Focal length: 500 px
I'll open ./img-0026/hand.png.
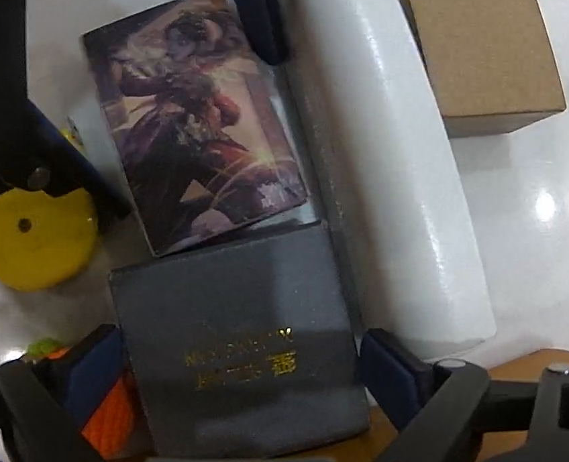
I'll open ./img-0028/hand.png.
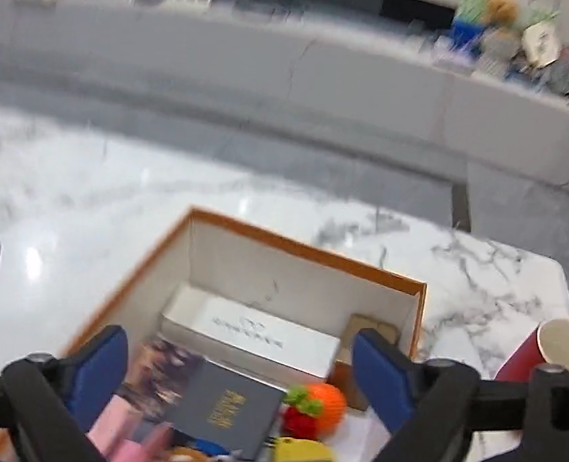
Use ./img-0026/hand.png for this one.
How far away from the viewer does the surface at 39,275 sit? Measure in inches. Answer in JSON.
{"answer_in": 6.3}
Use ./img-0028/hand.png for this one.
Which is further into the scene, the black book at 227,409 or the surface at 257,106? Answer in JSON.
{"answer": "surface at 257,106"}
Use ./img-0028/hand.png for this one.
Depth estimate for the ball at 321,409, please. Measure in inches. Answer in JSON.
{"answer_in": 14.6}
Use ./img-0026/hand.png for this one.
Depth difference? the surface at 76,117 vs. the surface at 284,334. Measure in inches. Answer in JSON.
{"answer_in": 2.1}
